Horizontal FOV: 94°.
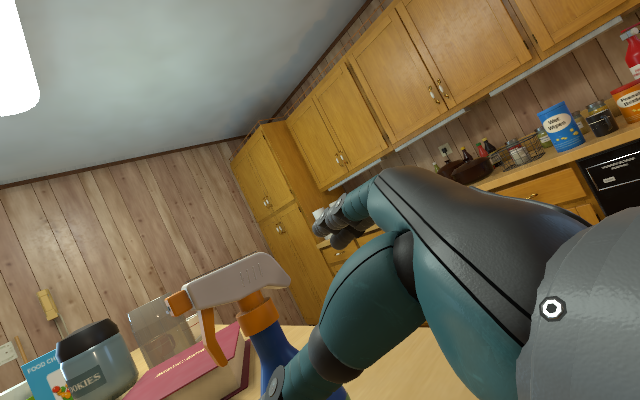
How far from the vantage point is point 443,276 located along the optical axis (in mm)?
67

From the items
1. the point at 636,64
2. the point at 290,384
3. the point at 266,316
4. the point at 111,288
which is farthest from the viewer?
the point at 111,288

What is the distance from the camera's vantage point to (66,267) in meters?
2.366

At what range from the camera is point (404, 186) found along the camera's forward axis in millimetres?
108

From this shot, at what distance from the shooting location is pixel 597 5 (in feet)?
4.096

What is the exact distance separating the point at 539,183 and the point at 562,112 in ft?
1.023

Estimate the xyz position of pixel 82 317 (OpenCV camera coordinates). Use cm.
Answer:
(-185.5, 91.8, 232.5)

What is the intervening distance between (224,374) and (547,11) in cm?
189.0

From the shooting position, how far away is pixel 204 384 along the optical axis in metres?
0.546

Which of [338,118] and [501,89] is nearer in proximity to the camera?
[501,89]

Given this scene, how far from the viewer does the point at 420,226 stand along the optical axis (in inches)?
3.30

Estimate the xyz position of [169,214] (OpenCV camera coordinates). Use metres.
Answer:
(-1.476, 0.142, 2.920)

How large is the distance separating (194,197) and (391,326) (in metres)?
3.303

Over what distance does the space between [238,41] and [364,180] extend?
157.1 cm

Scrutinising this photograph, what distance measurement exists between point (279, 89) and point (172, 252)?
1.893 metres

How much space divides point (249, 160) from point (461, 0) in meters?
2.203

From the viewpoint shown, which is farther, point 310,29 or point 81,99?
point 310,29

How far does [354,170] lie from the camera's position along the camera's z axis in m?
2.515

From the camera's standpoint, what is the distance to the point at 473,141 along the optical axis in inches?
81.24

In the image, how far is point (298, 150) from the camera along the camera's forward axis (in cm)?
292.9

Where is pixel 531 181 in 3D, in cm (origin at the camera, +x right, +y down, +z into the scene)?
(97.4, -8.5, 137.2)

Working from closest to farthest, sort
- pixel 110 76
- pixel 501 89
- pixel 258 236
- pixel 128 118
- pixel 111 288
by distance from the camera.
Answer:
pixel 501 89, pixel 110 76, pixel 128 118, pixel 111 288, pixel 258 236

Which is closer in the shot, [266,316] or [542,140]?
[266,316]
